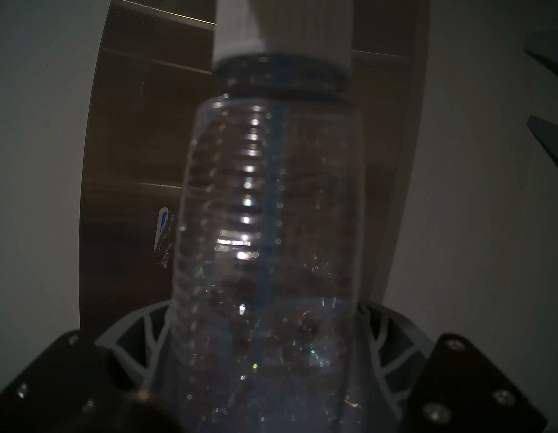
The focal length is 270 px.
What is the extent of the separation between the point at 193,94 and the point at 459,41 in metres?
0.355

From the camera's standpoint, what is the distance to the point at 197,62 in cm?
22.9

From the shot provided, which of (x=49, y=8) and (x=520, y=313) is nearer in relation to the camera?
(x=49, y=8)

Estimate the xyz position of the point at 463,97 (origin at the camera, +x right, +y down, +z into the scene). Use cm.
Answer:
(24.5, -15.8, 33.0)

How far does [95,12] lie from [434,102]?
1.289ft

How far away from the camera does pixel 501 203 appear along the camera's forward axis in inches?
14.27

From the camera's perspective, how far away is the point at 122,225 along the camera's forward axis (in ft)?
0.788

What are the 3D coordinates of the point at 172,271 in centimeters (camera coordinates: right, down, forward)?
(-10.3, 5.4, 25.3)

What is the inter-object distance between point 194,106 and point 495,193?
412 millimetres

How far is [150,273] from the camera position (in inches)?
9.86

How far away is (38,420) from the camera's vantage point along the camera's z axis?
3.9 centimetres

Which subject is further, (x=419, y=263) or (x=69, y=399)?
(x=419, y=263)

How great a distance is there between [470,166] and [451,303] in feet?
0.641

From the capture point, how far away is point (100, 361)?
0.060m

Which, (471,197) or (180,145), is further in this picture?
(471,197)

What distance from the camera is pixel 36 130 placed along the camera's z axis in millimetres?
218

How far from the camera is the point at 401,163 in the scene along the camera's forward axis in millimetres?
330
